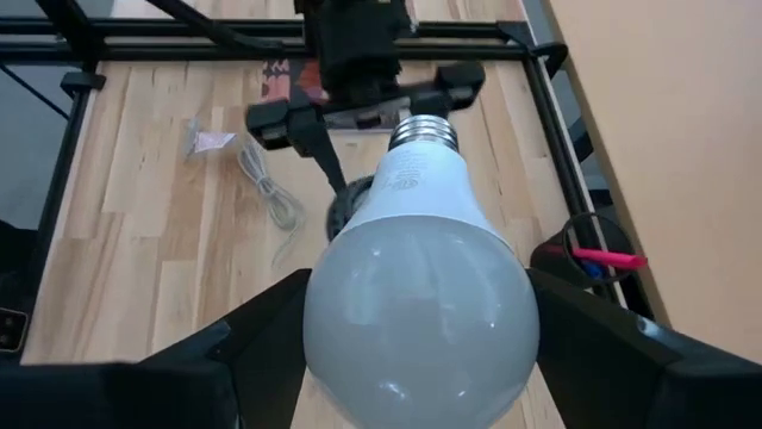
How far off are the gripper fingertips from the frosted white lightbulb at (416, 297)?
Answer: Something like 1.4 inches.
